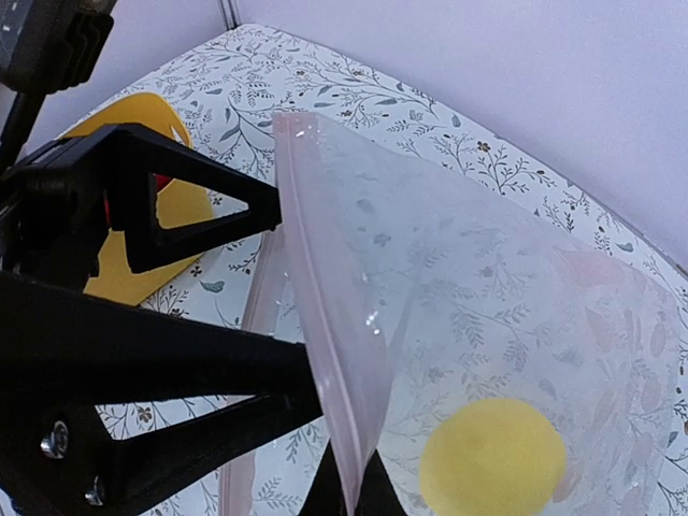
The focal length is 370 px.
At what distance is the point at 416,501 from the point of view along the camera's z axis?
23.7 centimetres

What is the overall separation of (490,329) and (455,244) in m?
0.092

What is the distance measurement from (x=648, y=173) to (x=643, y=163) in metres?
0.014

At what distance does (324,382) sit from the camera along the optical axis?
7.3cm

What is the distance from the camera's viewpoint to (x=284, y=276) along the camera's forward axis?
0.349m

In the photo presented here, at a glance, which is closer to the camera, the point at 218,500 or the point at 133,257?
the point at 133,257

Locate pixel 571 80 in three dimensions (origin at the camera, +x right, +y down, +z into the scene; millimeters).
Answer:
(255, -198, 326)

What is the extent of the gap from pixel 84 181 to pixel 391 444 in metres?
0.270

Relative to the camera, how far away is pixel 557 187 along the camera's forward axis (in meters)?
0.389

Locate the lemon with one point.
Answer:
(492,457)

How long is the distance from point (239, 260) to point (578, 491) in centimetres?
38.9

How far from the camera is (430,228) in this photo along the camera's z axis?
0.364m

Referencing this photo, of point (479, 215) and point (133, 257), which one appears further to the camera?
point (479, 215)

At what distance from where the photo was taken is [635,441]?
235 mm

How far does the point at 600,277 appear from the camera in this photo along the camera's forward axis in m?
0.320

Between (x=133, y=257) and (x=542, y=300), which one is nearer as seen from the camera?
(x=133, y=257)

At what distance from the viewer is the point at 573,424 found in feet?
0.832

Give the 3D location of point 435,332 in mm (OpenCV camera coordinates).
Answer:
(79, 67, 308)

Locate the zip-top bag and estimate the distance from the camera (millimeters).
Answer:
(472, 312), 316 millimeters
